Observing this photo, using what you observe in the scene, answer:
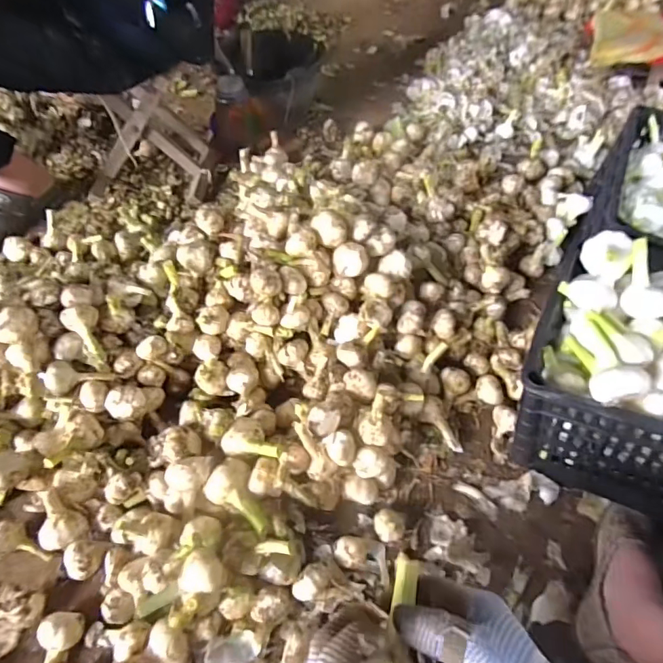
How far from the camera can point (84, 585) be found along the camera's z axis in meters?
0.654

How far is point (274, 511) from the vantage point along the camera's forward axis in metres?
0.645

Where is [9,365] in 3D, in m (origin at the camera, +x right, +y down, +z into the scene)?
(-0.517, 0.055, 0.734)

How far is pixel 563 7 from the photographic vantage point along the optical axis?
5.757 ft

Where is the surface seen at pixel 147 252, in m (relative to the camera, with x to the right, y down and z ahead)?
(-0.362, -0.155, 0.900)

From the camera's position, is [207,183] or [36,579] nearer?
[36,579]

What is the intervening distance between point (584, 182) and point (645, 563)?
2.923ft

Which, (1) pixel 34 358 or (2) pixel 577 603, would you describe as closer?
(2) pixel 577 603

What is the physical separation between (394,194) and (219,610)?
2.644 ft

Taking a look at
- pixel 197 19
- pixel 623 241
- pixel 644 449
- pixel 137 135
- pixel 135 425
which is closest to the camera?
pixel 644 449

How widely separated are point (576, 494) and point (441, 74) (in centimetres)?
125.9

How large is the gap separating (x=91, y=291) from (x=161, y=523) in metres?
0.390

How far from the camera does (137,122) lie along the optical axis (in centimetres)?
106.4

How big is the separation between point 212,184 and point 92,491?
30.79 inches

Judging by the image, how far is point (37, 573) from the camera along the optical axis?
660 mm

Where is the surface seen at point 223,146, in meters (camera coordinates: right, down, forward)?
(-0.298, -0.509, 1.259)

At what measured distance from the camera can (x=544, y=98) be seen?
1.384 m

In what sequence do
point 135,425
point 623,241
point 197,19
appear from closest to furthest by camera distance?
1. point 623,241
2. point 135,425
3. point 197,19

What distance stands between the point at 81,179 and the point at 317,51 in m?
0.730

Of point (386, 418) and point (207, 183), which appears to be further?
point (207, 183)

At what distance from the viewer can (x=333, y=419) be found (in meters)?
0.671

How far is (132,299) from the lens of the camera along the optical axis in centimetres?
79.0

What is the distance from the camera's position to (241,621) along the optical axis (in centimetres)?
60.9
